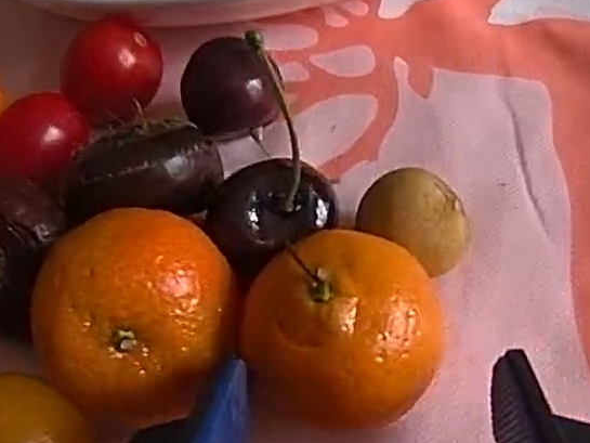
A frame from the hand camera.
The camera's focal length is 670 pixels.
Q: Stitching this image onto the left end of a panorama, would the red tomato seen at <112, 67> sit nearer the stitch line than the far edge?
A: no
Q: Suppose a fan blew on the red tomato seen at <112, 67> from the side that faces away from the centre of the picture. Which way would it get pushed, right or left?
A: right
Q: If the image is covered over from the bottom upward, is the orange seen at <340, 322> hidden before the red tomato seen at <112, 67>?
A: yes
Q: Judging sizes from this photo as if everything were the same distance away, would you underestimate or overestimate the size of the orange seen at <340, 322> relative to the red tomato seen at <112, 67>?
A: overestimate
